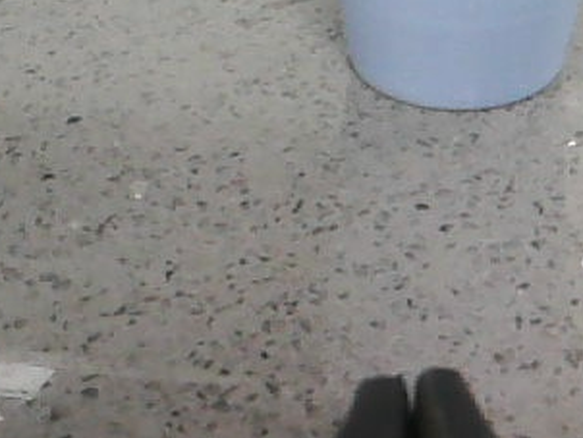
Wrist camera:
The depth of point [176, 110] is 234 millimeters.
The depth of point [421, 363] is 166 millimeters.
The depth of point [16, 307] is 185 millimeters.
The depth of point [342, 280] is 184 millimeters.
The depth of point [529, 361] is 164 millimeters.
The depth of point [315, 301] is 180 millimeters.
